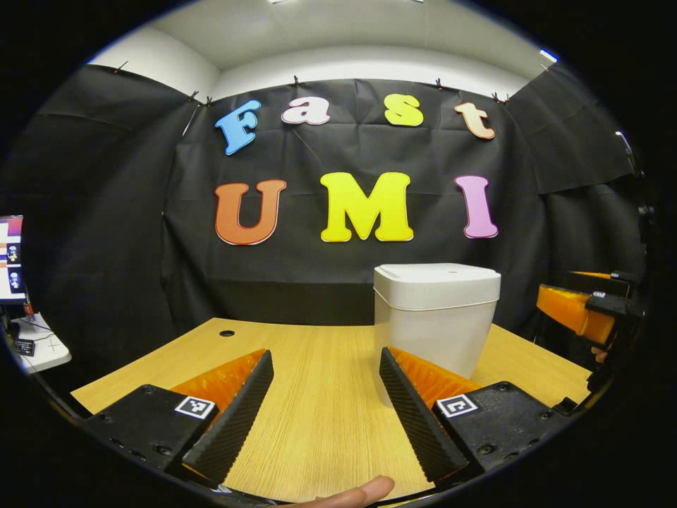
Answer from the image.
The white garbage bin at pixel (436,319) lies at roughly 0.279 m from the camera.
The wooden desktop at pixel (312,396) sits 0.358 m from the camera.
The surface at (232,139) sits 0.802 m from the camera.
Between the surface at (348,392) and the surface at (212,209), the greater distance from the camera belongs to the surface at (212,209).
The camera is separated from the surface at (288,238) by 0.793 m.
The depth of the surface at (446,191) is 0.786 m.
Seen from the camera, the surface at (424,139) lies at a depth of 0.804 m.
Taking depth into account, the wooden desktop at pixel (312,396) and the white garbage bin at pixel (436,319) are 0.294 m apart.
